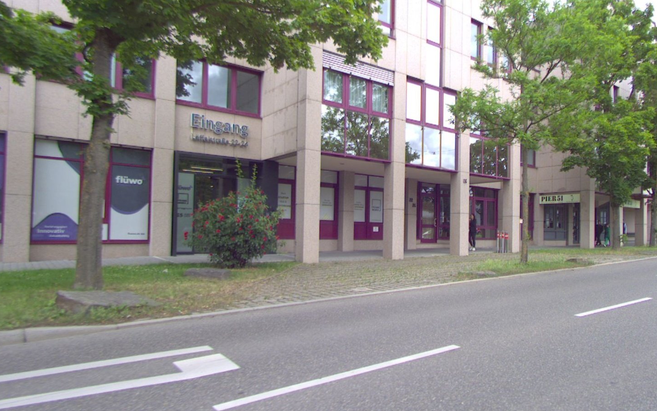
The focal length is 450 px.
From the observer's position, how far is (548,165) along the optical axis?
27.0 meters

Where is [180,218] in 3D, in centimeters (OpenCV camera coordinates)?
(-506, 44, 1598)

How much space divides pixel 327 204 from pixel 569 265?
9541mm

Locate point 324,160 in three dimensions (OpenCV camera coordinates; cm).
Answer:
(-13, -161, 1721)

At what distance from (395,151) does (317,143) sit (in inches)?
132

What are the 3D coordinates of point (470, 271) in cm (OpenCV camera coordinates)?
(375, 166, 1168)

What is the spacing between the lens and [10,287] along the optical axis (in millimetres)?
8165

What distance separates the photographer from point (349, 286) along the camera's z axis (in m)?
9.84

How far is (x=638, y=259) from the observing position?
17.0 metres

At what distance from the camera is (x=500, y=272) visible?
1178cm

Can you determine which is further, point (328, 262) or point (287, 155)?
point (287, 155)

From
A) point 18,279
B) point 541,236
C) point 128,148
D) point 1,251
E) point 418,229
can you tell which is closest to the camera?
point 18,279

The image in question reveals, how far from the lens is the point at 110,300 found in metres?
6.75

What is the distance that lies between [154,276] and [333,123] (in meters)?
7.79

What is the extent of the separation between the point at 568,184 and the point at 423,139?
44.1ft

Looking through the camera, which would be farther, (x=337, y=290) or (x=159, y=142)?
(x=159, y=142)

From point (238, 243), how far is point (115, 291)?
4.64 meters

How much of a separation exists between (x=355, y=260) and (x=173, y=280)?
285 inches

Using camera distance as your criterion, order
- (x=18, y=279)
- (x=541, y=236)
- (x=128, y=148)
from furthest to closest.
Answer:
(x=541, y=236) → (x=128, y=148) → (x=18, y=279)

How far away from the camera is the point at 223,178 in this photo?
66.3ft

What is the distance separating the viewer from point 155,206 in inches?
595

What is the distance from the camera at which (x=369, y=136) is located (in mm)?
16167
